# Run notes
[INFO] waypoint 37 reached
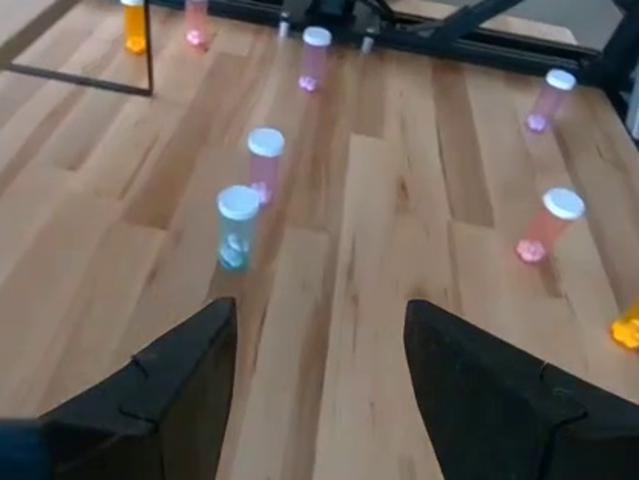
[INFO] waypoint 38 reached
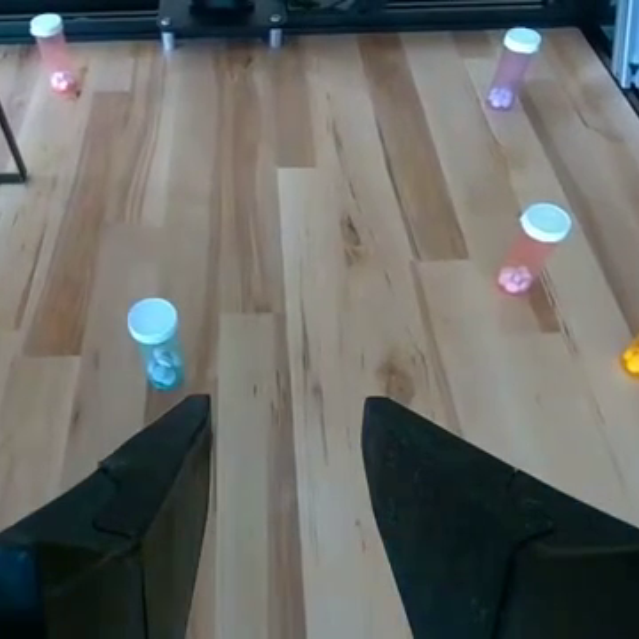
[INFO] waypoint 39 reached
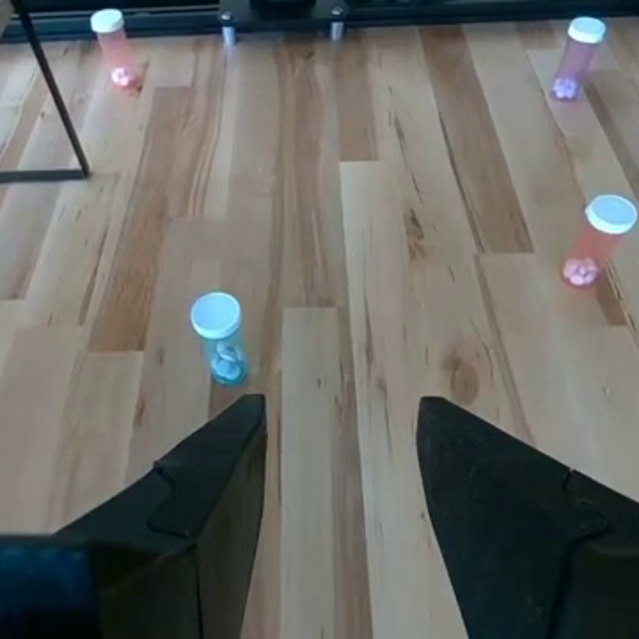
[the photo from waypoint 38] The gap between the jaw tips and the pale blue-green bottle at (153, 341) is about 8.0 in.
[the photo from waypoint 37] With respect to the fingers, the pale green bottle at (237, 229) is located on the left.
